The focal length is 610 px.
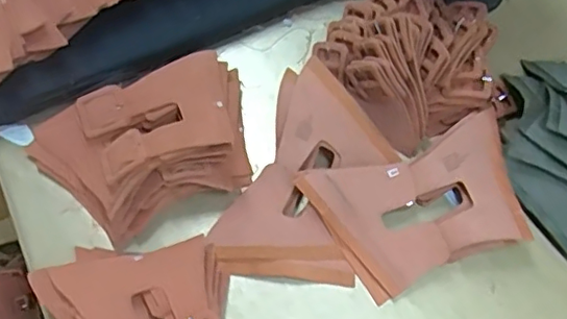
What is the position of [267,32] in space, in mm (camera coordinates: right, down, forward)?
(-20, -159, 760)

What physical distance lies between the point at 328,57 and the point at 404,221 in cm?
20.7

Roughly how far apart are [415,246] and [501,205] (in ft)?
0.318

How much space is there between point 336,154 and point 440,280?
0.560 feet

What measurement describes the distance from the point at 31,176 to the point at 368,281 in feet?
1.277

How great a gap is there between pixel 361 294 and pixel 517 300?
0.159 meters

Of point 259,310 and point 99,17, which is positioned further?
point 99,17

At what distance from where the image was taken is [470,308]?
61.5 cm

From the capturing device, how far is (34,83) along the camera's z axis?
683 millimetres

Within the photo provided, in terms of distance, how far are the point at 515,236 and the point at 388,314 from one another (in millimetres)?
148

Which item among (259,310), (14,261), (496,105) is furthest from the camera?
(14,261)

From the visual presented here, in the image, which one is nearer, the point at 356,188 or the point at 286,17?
the point at 356,188

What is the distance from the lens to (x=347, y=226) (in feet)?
2.050

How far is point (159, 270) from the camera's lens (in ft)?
1.936

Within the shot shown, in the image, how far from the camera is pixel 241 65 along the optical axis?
73.9 cm

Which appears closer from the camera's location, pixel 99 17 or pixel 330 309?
pixel 330 309

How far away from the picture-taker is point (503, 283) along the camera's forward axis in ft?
2.054

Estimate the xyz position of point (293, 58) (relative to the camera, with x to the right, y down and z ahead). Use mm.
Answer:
(12, -123, 742)

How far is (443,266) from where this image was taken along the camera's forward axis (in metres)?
0.633

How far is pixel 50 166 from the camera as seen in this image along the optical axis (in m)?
0.674

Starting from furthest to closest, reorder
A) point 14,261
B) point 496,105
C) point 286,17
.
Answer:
point 14,261
point 286,17
point 496,105

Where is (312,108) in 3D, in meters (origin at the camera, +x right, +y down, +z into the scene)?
(0.031, -0.054, 0.650)

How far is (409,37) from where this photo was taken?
649 millimetres
